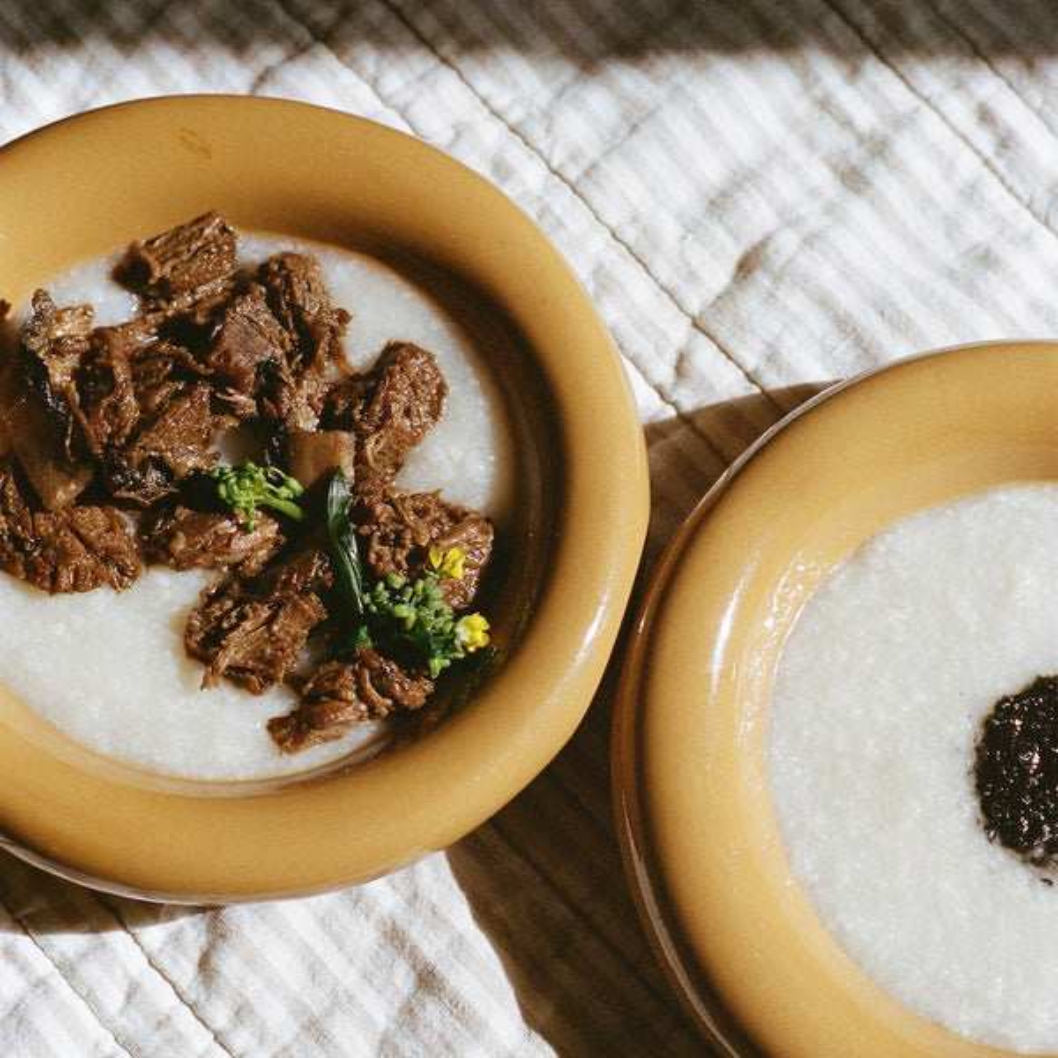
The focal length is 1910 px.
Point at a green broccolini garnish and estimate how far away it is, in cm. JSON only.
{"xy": [401, 598], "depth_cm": 53.1}
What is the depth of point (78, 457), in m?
0.536
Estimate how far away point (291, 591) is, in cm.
53.6
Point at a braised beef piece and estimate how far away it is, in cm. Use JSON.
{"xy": [305, 339], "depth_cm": 54.9}
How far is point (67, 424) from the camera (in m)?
0.535
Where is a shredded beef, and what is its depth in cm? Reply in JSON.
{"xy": [348, 699], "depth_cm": 53.2}
